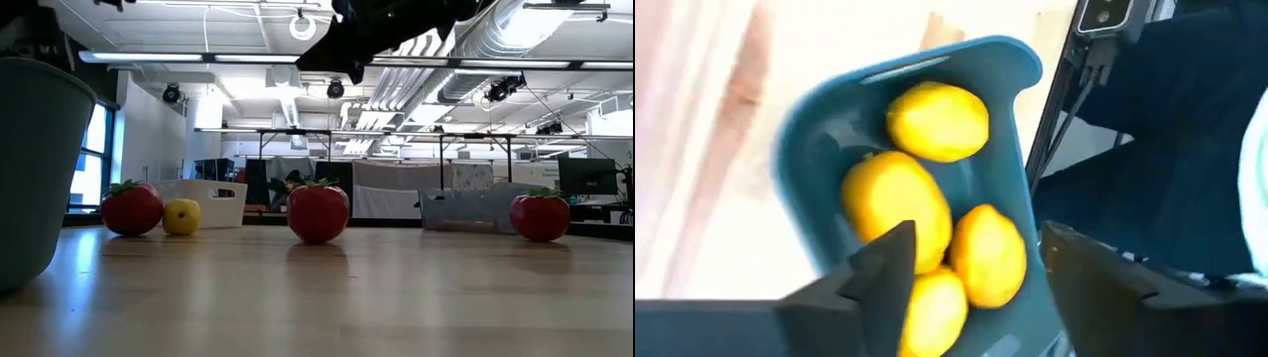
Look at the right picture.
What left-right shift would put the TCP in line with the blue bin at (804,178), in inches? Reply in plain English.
The off-center distance of the blue bin at (804,178) from the gripper centerline is 3.8 in to the left.
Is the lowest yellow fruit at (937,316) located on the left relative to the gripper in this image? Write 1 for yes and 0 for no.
1
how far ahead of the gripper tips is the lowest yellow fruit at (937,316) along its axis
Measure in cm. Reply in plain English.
The remaining forward travel before the fingers are even with the lowest yellow fruit at (937,316) is 6.4 cm.
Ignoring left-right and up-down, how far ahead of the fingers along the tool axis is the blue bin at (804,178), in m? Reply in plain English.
Depth-wise, along the approach, the blue bin at (804,178) lies in front of the fingers by 0.080 m.
